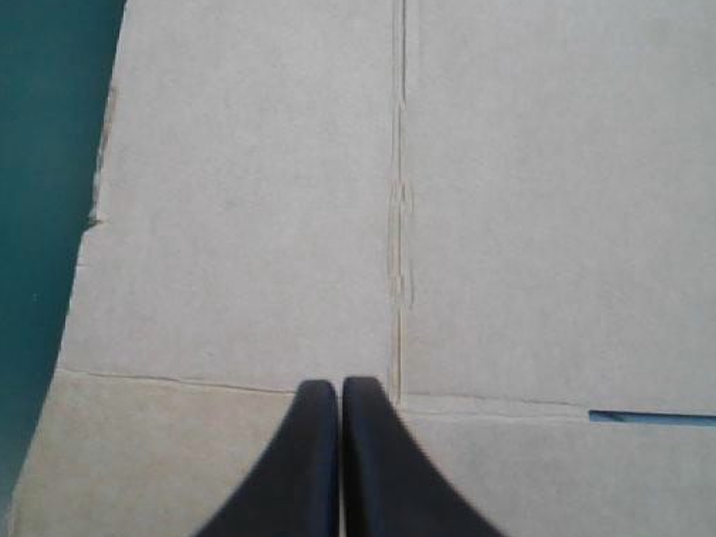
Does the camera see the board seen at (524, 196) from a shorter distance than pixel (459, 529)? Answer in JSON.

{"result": false}

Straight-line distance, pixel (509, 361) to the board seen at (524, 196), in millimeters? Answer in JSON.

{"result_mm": 59}

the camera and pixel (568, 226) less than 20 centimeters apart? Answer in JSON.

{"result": false}

